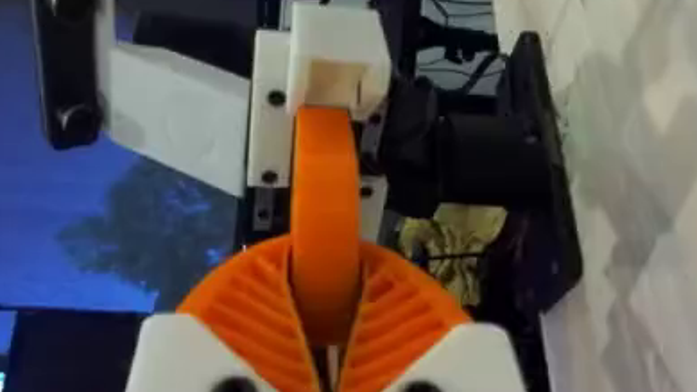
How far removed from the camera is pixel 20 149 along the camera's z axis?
2809 millimetres

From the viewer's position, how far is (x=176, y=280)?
8.722ft

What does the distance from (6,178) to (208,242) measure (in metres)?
0.911

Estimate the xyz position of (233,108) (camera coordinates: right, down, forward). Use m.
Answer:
(-0.054, -0.041, 0.308)

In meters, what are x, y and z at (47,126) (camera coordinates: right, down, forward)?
(-0.160, -0.037, 0.340)

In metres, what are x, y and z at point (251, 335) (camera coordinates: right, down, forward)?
(-0.024, 0.034, 0.159)

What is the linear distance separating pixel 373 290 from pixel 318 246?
0.062ft

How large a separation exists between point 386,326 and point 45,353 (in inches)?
72.95

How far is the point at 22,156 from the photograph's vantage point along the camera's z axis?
2791 millimetres

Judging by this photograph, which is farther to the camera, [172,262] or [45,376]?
[172,262]

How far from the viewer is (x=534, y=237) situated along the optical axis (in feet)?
1.434

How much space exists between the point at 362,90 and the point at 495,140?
225 millimetres

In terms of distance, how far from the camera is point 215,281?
170mm

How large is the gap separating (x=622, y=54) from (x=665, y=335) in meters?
0.154

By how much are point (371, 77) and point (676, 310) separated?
179 millimetres

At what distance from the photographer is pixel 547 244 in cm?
41.8

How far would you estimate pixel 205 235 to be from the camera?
9.112 feet

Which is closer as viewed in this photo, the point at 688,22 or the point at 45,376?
the point at 688,22

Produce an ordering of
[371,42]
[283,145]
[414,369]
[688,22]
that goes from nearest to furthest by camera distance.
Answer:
1. [414,369]
2. [371,42]
3. [283,145]
4. [688,22]

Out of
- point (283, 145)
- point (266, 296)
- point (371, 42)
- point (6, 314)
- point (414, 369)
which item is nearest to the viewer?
point (414, 369)

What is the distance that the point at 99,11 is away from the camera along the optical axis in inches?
12.64

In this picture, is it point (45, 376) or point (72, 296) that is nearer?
point (45, 376)

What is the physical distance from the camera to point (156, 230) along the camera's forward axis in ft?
9.006
